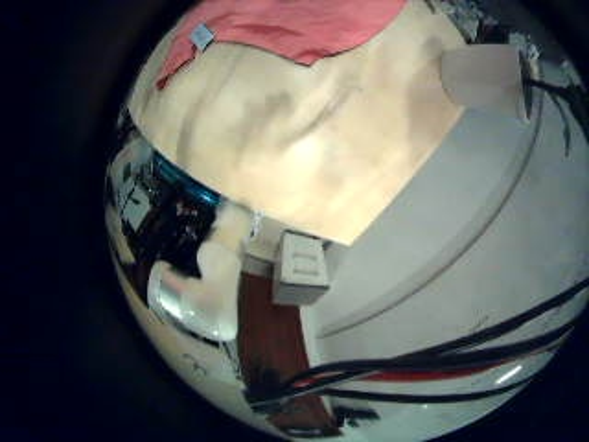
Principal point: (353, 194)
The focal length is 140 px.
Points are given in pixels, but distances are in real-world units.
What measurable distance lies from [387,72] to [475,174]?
71.0 cm

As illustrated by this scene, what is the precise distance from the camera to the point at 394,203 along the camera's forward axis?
94.3cm

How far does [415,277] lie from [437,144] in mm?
672

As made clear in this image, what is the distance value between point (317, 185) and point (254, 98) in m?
0.220

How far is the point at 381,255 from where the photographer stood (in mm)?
861

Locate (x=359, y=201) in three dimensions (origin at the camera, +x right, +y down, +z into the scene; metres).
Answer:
(0.017, 0.019, 0.370)

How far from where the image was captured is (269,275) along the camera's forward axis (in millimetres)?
1337

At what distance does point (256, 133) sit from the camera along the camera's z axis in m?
0.215

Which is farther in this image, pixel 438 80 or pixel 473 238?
pixel 473 238

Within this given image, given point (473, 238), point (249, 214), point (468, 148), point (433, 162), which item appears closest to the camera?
point (249, 214)

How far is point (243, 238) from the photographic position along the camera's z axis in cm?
23.9

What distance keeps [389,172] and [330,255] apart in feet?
3.820

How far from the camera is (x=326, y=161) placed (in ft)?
0.942

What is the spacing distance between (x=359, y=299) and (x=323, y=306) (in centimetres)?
50.0

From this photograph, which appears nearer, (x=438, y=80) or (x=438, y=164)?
(x=438, y=80)

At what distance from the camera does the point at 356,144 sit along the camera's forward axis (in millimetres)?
286

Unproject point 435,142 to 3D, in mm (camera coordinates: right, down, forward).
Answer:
(232, -147, 341)

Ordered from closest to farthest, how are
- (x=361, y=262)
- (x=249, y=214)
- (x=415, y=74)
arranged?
1. (x=415, y=74)
2. (x=249, y=214)
3. (x=361, y=262)

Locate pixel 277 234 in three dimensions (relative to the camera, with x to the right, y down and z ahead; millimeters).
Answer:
(-798, 420, 1298)

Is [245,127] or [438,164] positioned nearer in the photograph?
[245,127]

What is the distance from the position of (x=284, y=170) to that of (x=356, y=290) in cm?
98.4

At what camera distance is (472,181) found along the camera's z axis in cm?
59.4

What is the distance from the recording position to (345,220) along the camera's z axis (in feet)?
1.273
